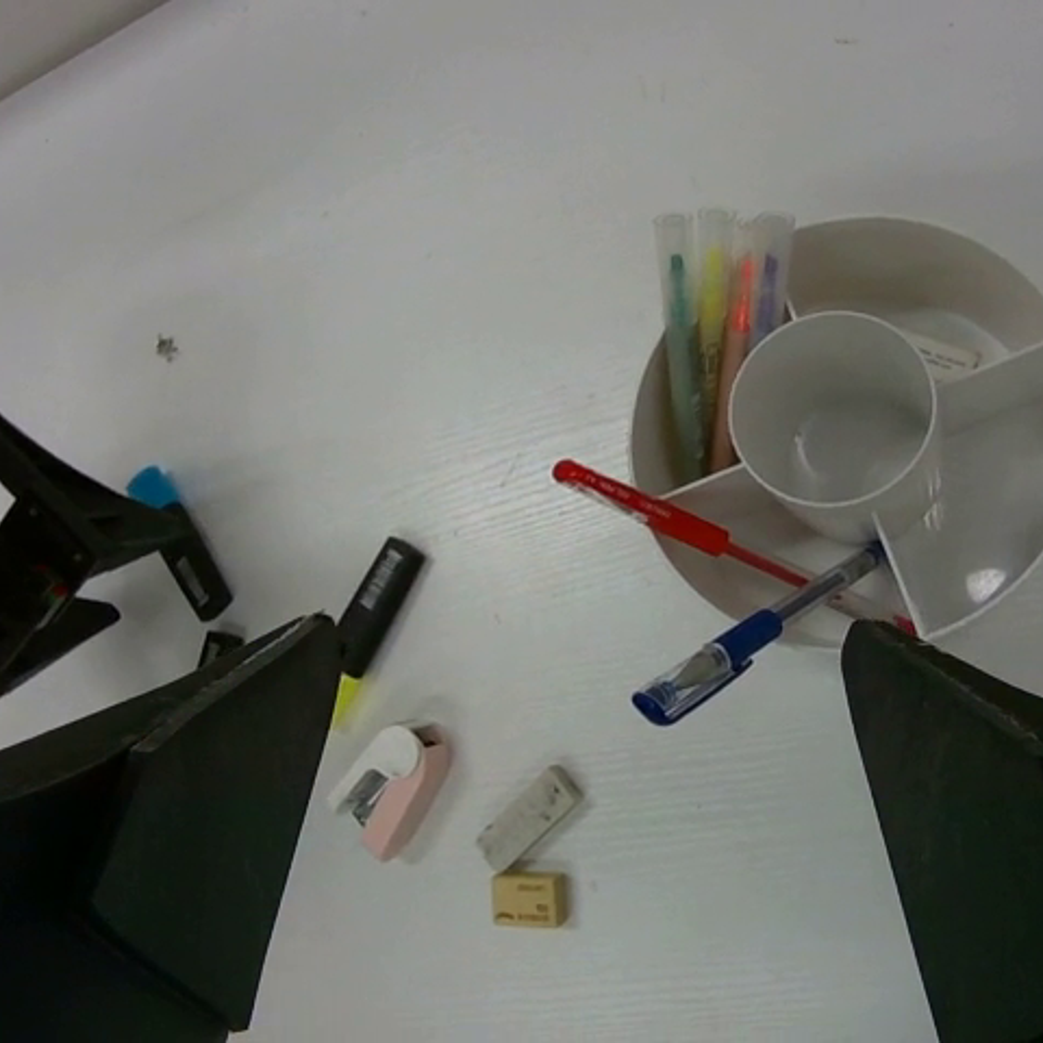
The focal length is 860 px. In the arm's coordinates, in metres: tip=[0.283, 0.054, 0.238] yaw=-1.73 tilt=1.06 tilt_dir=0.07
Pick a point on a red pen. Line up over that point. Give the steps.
Red pen: at (668, 520)
Going straight down, the gripper lands at: (740, 646)
Gap right in the image: about -0.029 m
Gap up in the image: about 0.043 m
Image right, in the arm's axes = (cos(yaw), sin(yaw)) = (cos(-1.73), sin(-1.73)) = (-0.159, -0.987)
Image up, in the arm's axes = (-sin(yaw), cos(yaw)) = (0.987, -0.159)
Move = gap right * image right + gap up * image up = -0.029 * (-0.159, -0.987) + 0.043 * (0.987, -0.159) = (0.047, 0.022) m
Target = tip + move = (0.283, 0.054) + (0.047, 0.022) = (0.330, 0.076) m
Distance to move = sqrt(0.047^2 + 0.022^2) = 0.052 m
Lined up already (within 0.02 m)? 0.052 >= 0.02, so no
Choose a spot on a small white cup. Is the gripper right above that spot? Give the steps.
Small white cup: at (833, 407)
Going straight down, the gripper lands at: (740, 646)
Gap right in the image: about 0.019 m
Gap up in the image: about 0.096 m
Image right, in the arm's axes = (cos(yaw), sin(yaw)) = (cos(-1.73), sin(-1.73)) = (-0.159, -0.987)
Image up, in the arm's axes = (-sin(yaw), cos(yaw)) = (0.987, -0.159)
Move = gap right * image right + gap up * image up = 0.019 * (-0.159, -0.987) + 0.096 * (0.987, -0.159) = (0.092, -0.034) m
Target = tip + move = (0.283, 0.054) + (0.092, -0.034) = (0.375, 0.020) m
Distance to move = sqrt(0.092^2 + (-0.034)^2) = 0.098 m
Lined up (within 0.02 m)? 0.098 >= 0.02, so no
